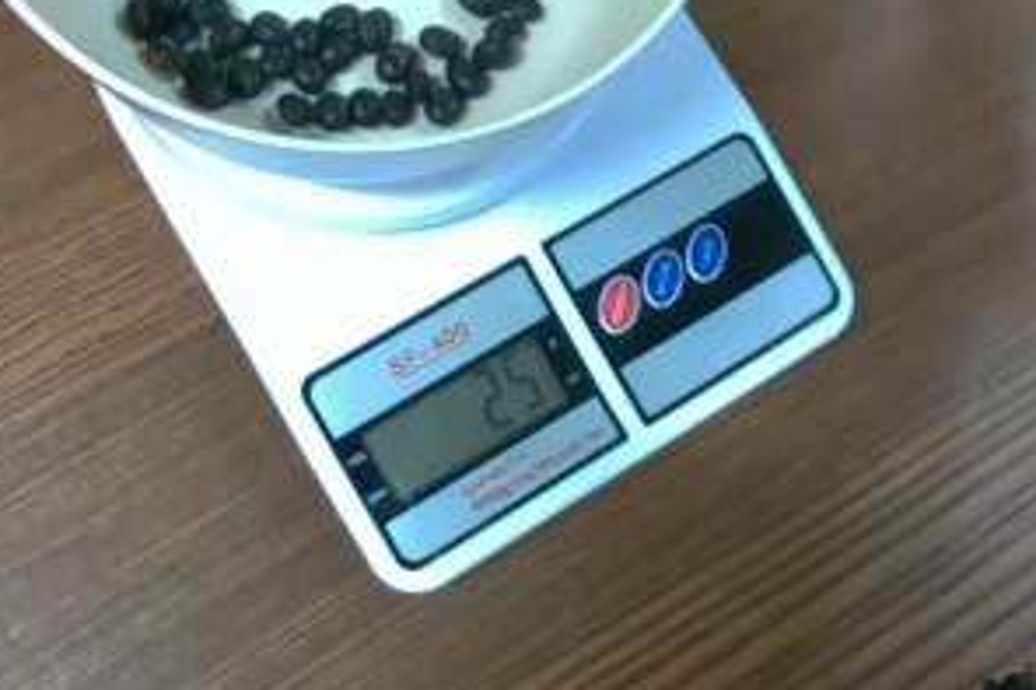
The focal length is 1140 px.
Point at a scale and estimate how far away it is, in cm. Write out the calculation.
Position in the image: (505, 323)
Edges: (249, 352), (729, 78)
Apparent size = √((729 - 249)² + (352 - 78)²) = 553 px
Physical size ≈ 15.0 cm
Depth = focal length · physical size / apparent size = 1140 · 15.0 / 553 = 30.9 cm
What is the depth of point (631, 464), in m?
0.31
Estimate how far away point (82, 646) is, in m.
0.29
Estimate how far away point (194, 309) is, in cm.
30.7
